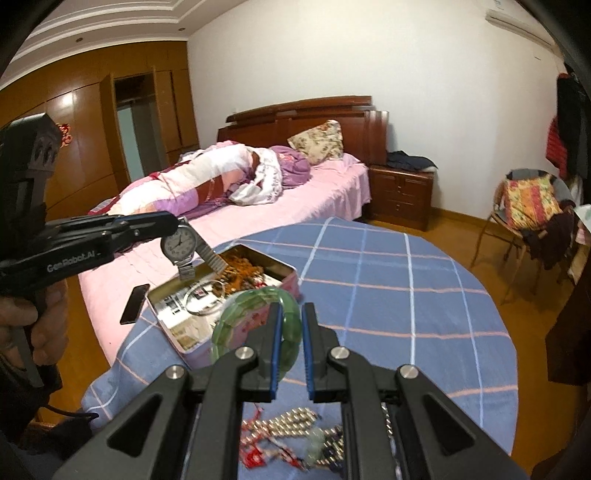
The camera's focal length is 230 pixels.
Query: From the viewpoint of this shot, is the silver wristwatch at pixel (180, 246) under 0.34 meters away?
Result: yep
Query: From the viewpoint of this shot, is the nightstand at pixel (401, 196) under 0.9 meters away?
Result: nope
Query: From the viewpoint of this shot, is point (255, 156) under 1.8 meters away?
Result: yep
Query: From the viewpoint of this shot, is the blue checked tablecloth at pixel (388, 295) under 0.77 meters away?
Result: yep
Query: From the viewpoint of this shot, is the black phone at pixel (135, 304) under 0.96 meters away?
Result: yep
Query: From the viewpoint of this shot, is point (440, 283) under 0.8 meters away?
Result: yep
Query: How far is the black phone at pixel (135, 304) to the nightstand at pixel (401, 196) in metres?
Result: I'd say 1.775 meters.
